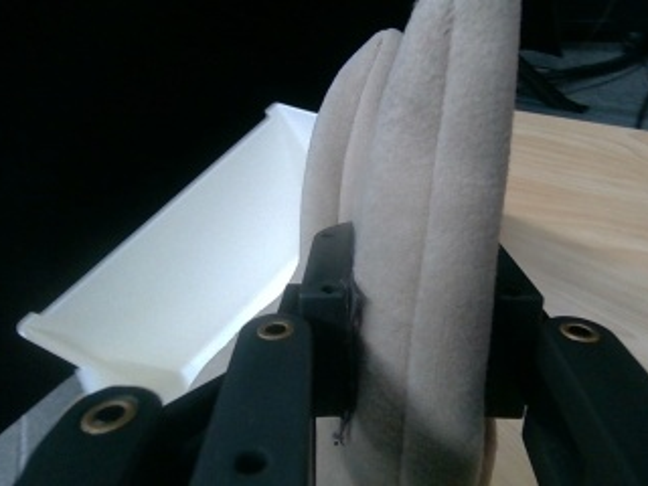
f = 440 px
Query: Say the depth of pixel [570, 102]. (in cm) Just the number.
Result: 130.4
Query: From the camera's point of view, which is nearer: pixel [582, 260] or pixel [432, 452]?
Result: pixel [432, 452]
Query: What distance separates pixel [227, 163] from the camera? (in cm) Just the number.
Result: 40.3
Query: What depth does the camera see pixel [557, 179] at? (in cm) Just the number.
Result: 38.5
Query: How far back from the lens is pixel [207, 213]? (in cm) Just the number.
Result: 40.8
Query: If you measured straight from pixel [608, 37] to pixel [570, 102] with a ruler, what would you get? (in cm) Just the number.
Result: 38.8
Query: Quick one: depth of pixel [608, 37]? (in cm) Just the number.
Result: 144.8
